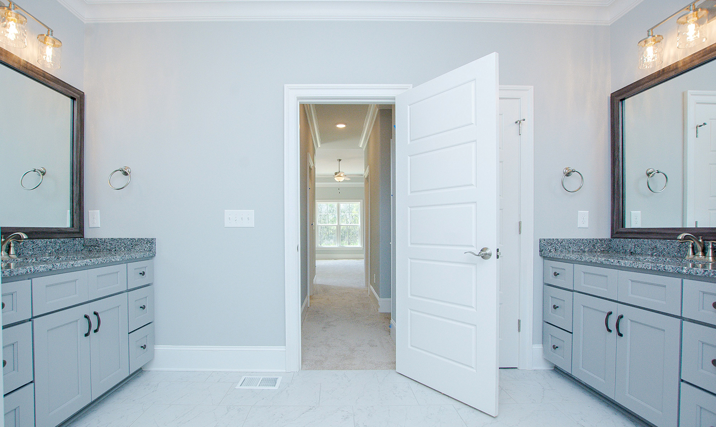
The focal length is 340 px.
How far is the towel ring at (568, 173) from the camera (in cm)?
238.7
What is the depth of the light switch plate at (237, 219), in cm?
238.1
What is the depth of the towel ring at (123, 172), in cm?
236.5
